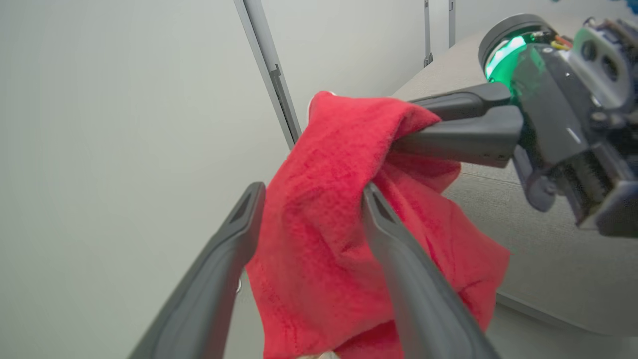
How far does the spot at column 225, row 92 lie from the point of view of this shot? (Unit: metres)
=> about 0.591m
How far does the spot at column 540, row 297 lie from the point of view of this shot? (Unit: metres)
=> about 0.345m
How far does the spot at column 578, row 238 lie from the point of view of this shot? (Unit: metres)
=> about 0.279m
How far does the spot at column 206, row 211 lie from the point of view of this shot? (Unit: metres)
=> about 0.614m
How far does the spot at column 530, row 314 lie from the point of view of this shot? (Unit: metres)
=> about 0.380m
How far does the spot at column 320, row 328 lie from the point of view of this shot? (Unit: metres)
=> about 0.120m
